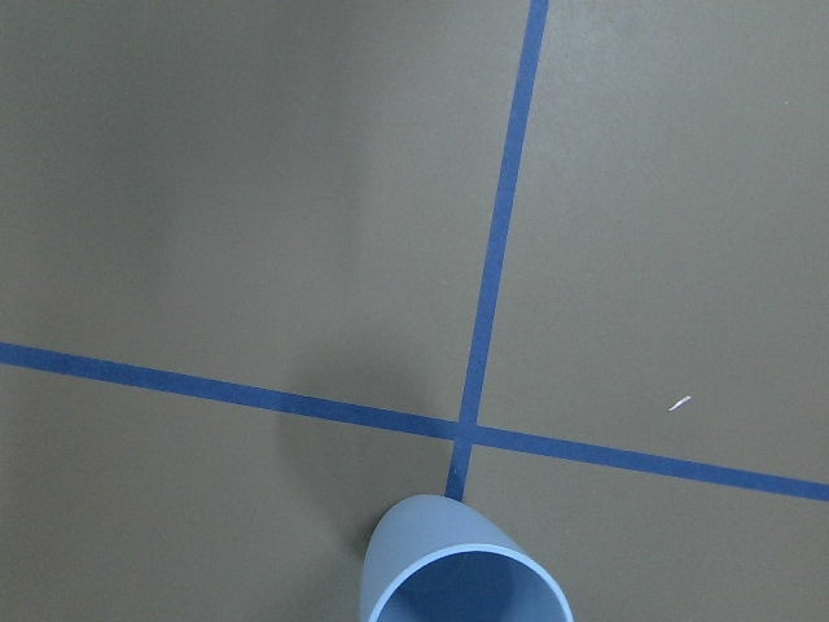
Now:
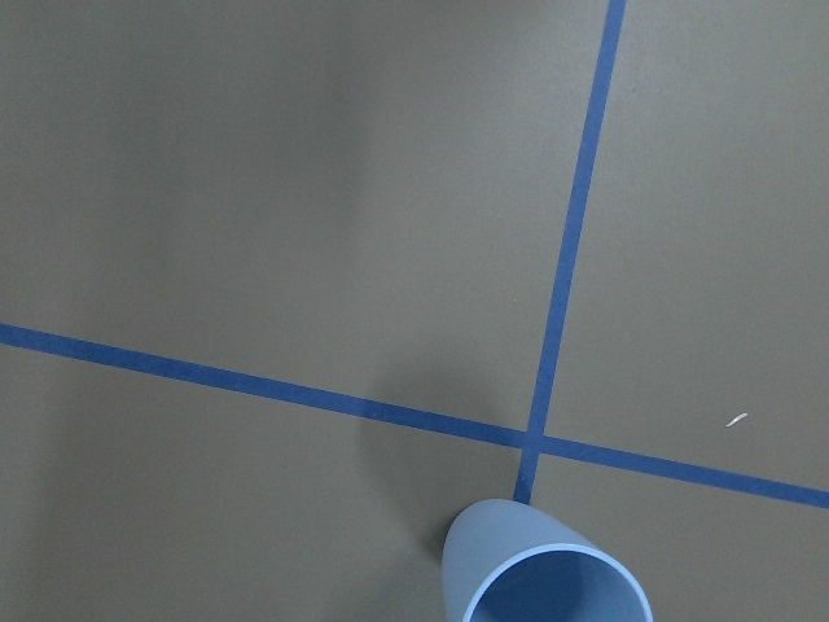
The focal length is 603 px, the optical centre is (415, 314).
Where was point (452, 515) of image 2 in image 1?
[380, 512]
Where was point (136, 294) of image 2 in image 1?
[27, 286]
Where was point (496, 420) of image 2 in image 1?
[426, 411]
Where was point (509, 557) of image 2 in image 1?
[416, 560]
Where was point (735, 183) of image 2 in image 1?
[674, 154]
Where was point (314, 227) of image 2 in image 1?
[222, 209]
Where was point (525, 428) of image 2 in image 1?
[457, 418]
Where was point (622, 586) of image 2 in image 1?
[543, 587]
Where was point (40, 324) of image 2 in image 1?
out of view
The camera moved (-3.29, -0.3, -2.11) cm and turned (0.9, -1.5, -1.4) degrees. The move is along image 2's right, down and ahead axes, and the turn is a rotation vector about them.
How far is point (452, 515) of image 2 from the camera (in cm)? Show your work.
Match in image 1: (380, 512)
Lens distortion: small
Without the rotation = (380, 512) rotated by (-0.9, 1.5, 1.4) degrees = (391, 522)
Shift in x = 391 - 452 = -61 px
Pixels from centre = 391 - 415 = -24 px
Depth = (focal length * move right - pixels from centre * move ahead) / shift = (603 * (-3.29) - (-24) * (-2.11)) / (-61) = (-1983.87 - 50.64) / (-61) = -2034.51 / (-61) = 33.4 cm
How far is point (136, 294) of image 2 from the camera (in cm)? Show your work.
Match in image 1: (27, 286)
Lens distortion: small
Without the rotation = (27, 286) rotated by (-0.9, 1.5, 1.4) degrees = (50, 287)
Shift in x = 50 - 136 = -86 px
Pixels from centre = 50 - 415 = -365 px
Depth = (focal length * move right - pixels from centre * move ahead) / shift = (603 * (-3.29) - (-365) * (-2.11)) / (-86) = (-1983.87 - 770.15) / (-86) = -2754.02 / (-86) = 32.0 cm
